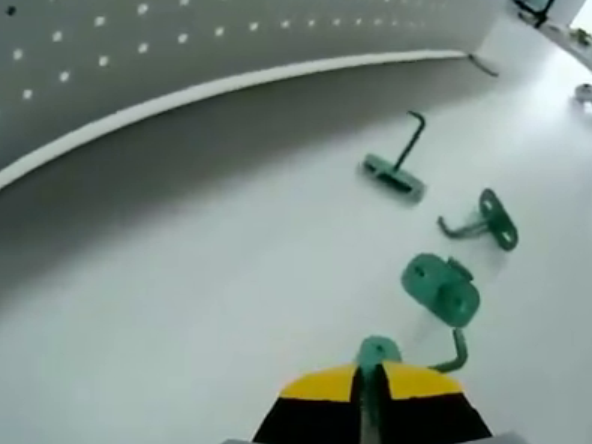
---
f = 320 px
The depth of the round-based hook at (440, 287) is 148 millimeters.
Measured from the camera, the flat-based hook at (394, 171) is 190 millimeters away.
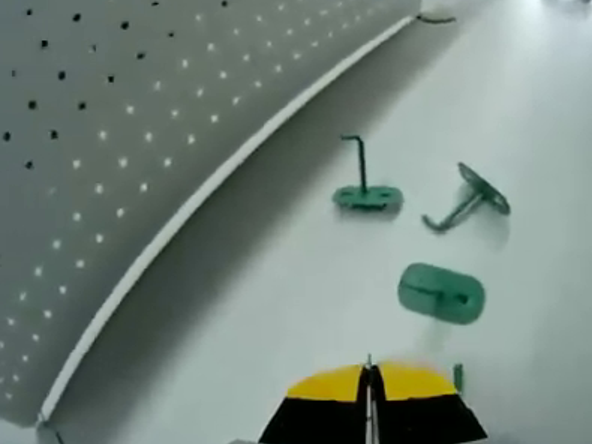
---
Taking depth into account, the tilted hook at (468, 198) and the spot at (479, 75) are 164 millimeters apart.
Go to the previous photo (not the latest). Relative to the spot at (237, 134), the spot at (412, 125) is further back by 41 millimeters.
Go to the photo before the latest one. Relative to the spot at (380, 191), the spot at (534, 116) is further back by 133 millimeters.
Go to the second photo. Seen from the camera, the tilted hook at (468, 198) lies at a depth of 174 millimeters.
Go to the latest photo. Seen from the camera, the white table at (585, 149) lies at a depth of 160 millimeters.
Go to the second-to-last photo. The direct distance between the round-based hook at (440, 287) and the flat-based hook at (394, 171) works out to 78 millimeters.
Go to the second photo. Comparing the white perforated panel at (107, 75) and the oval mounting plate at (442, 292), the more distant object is the white perforated panel.
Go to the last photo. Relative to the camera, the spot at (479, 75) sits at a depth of 249 millimeters.
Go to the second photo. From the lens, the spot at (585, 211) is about 137 millimeters away.
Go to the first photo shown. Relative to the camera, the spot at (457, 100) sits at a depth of 285 millimeters.
